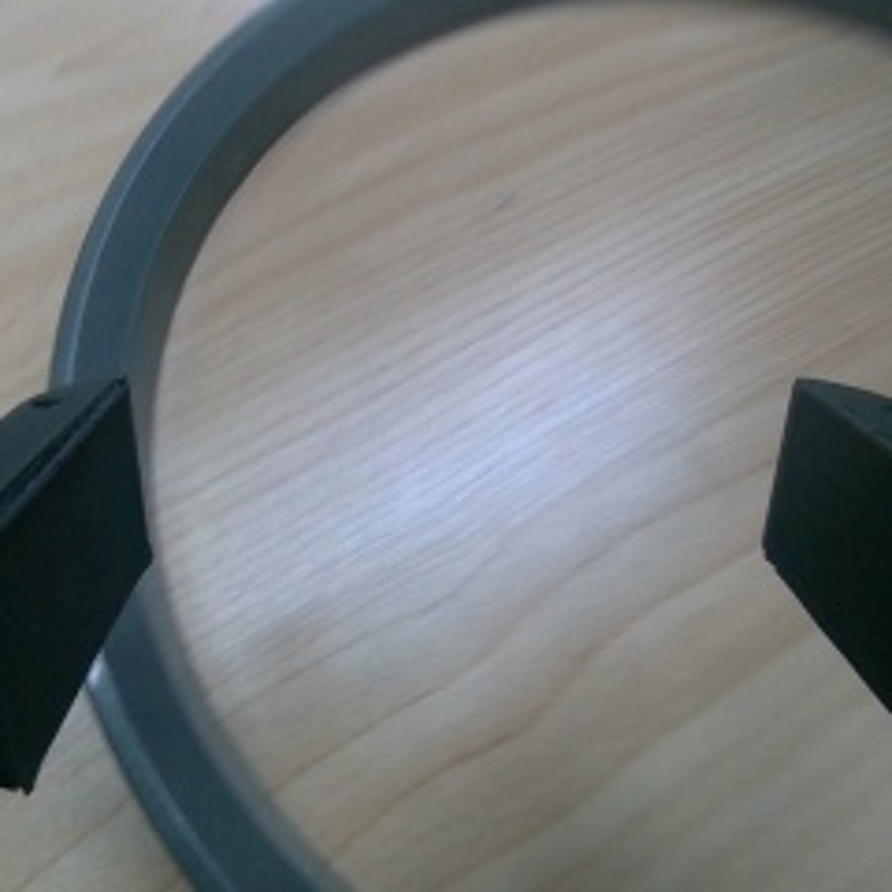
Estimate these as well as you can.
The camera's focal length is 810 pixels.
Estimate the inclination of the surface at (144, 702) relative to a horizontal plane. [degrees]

33

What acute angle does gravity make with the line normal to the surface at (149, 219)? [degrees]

9

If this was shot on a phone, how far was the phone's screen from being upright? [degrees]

70

